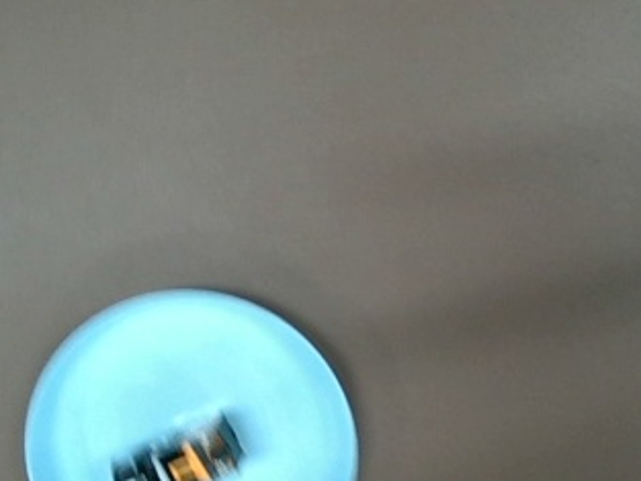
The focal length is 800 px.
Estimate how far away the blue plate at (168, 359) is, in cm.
45.6
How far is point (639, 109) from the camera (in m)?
0.454
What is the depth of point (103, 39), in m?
0.427
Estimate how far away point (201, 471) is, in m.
0.435
